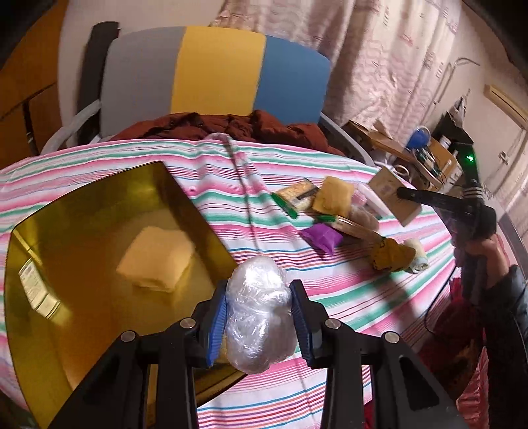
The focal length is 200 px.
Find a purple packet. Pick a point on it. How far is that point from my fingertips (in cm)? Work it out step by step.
Where the fingertips would meet: pixel (259, 283), depth: about 13.1 cm
Purple packet: pixel (321, 237), depth: about 27.8 cm
Forward = object depth - fingertip depth = 27.8 - 13.1 = 14.7 cm
Right of the fingertips: about 8.8 cm
Down from the fingertips: about -2.5 cm
Straight-line distance = sqrt(forward^2 + right^2 + down^2) = sqrt(14.7^2 + 8.8^2 + (-2.5)^2) = 17.3 cm
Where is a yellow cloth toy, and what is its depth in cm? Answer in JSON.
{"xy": [391, 254], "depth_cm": 27.0}
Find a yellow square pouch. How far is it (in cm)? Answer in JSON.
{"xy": [333, 198], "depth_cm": 31.7}
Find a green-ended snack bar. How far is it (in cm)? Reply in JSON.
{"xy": [295, 194], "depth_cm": 33.6}
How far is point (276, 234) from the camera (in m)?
0.286
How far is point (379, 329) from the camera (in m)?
0.221
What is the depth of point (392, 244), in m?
0.274
